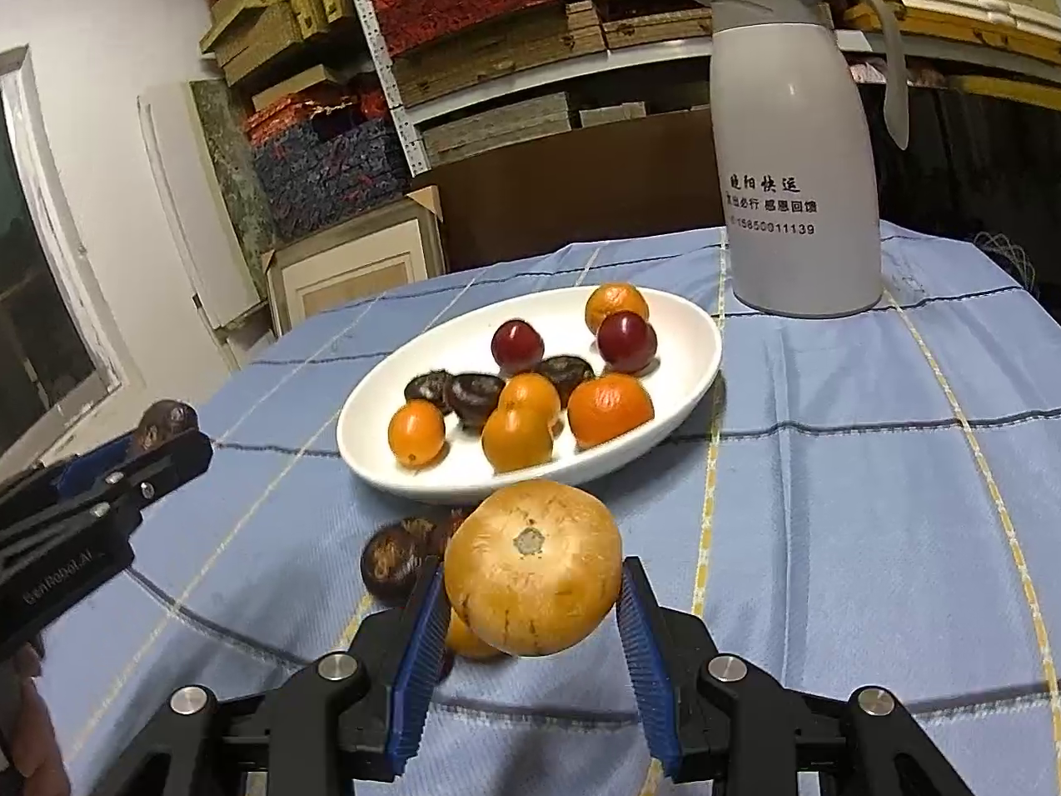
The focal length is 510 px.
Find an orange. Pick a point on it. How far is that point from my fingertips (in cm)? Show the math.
Where the fingertips would meet: at (539, 582), depth ≈ 12.9 cm
Orange: at (607, 405), depth ≈ 25.1 cm
Ahead = object depth − fingertip depth = 25.1 − 12.9 = 12.2 cm
Right of the fingertips ≈ 3.5 cm
Down from the fingertips ≈ -5.4 cm
Total distance = √(ahead² + right² + down²) = √(12.2² + 3.5² + (-5.4)²) = 13.8 cm
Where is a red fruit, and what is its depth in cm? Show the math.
Position in the image: (625, 341)
Edges: (597, 342), (656, 342)
Span in the image = 656 − 597 = 59 px
True span ≈ 3.8 cm
Distance from the camera = focal length × true span ÷ span in the image = 510 × 3.8 ÷ 59 = 32.8 cm
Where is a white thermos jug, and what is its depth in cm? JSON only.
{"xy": [788, 116], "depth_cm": 27.8}
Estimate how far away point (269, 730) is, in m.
0.062
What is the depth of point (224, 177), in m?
1.250
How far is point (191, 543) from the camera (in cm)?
32.6
